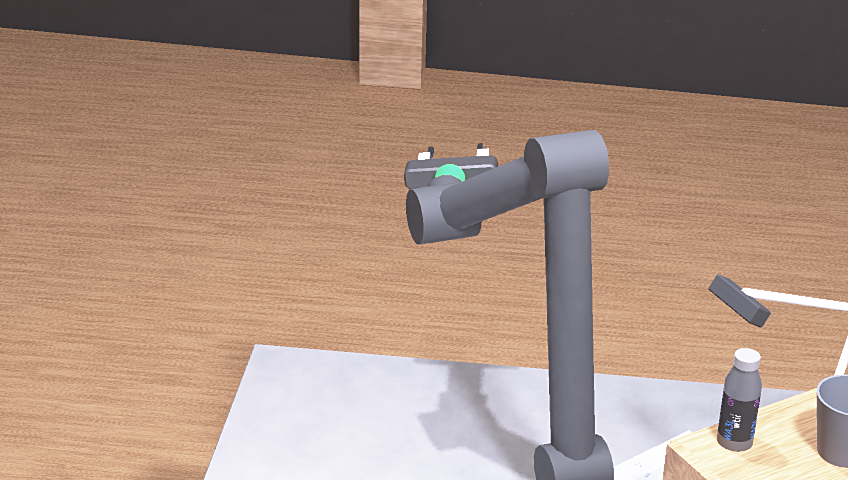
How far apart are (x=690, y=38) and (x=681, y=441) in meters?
3.315

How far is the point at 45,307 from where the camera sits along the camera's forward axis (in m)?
3.988

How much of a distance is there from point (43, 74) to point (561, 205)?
3.465 metres

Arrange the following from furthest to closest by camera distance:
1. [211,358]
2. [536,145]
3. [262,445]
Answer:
1. [211,358]
2. [262,445]
3. [536,145]

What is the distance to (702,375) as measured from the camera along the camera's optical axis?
12.448 ft

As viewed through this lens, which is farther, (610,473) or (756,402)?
(610,473)

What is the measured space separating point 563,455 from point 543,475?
5.0cm

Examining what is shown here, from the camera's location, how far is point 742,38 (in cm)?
506.2

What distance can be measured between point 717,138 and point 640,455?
270.1 cm

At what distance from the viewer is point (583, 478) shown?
2.189 meters

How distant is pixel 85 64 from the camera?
5.274m

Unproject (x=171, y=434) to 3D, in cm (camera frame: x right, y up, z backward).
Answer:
(-56.4, -43.5, -354.9)

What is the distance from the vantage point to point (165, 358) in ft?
12.486

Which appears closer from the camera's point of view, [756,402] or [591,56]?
[756,402]

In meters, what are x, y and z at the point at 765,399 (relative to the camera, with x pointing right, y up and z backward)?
(0.547, -0.256, -2.545)

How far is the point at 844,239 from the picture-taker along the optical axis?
4.375 m

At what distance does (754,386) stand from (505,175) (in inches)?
18.05

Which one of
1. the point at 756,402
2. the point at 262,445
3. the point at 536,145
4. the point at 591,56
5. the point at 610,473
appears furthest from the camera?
the point at 591,56

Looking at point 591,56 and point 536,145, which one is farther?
point 591,56

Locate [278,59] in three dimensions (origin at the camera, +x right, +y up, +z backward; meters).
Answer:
(-0.489, 0.607, -5.344)

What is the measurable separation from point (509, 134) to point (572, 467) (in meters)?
2.782

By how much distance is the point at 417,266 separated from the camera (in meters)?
4.200

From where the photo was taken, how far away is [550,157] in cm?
204.4
